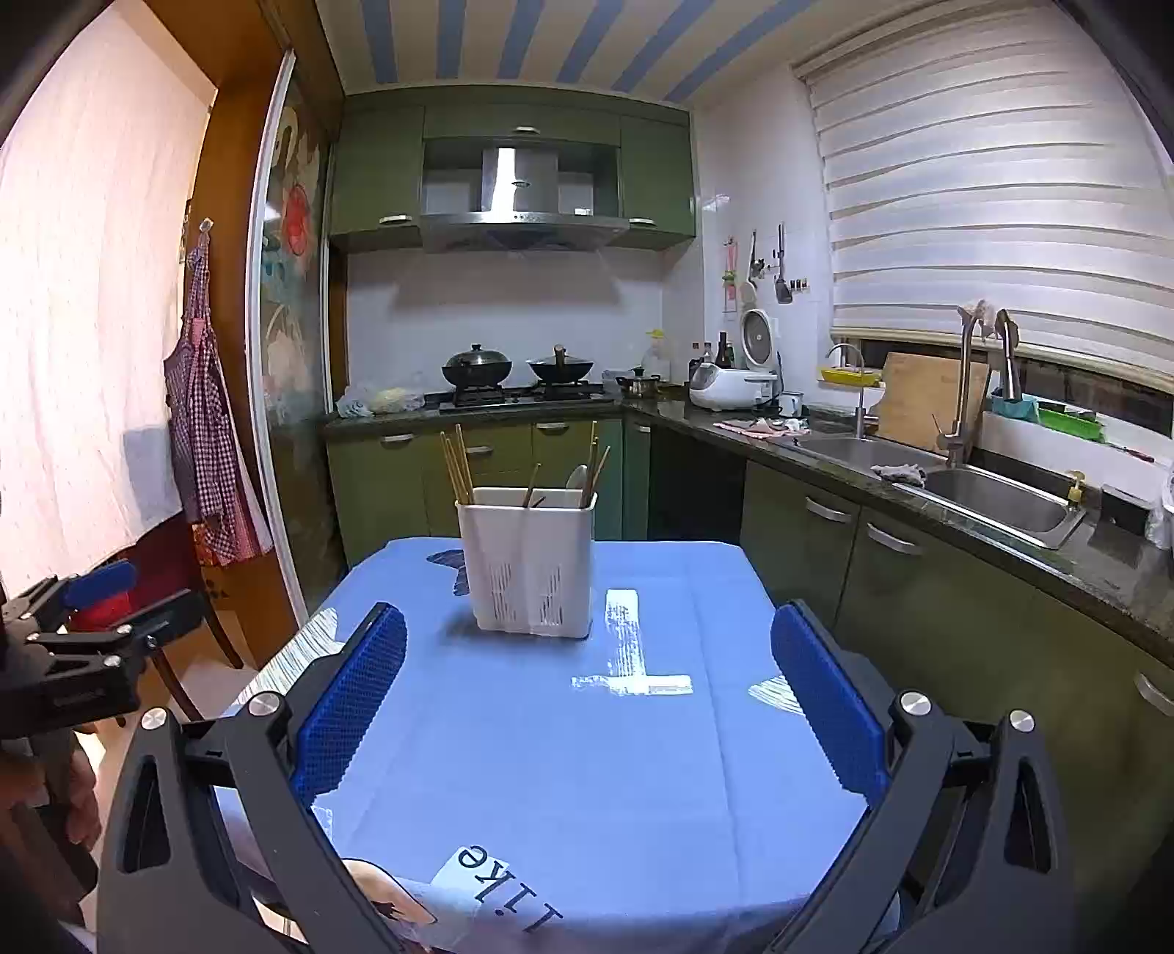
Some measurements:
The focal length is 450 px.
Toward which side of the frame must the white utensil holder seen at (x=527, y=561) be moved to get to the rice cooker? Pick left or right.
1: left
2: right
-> 2
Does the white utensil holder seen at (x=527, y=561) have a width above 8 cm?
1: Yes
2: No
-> 1
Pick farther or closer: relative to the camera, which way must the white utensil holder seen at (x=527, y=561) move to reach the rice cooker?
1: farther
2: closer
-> 1
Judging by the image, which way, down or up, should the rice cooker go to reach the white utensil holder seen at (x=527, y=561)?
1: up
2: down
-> 2
